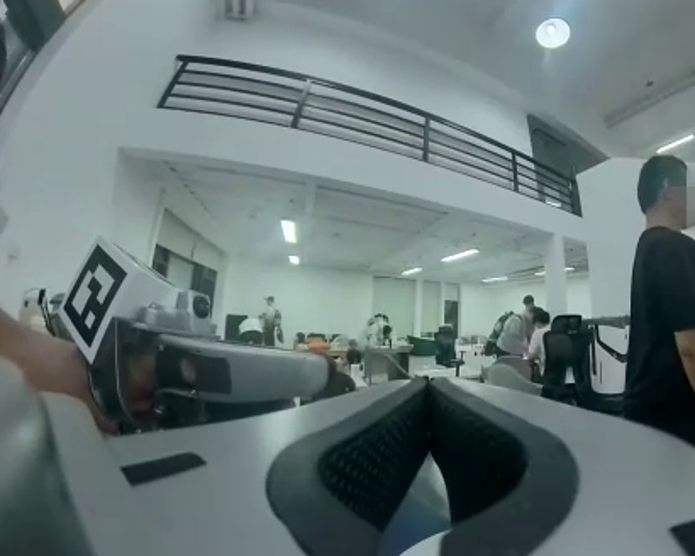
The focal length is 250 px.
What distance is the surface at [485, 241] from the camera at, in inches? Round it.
Approx. 174 in.

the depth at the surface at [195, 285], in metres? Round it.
Approx. 6.26 m.

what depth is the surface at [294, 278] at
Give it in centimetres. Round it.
Approx. 797 cm.

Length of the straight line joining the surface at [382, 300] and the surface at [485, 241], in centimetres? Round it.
Approx. 426 cm.

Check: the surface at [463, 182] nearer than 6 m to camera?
Yes.

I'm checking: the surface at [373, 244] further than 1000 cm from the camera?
No.

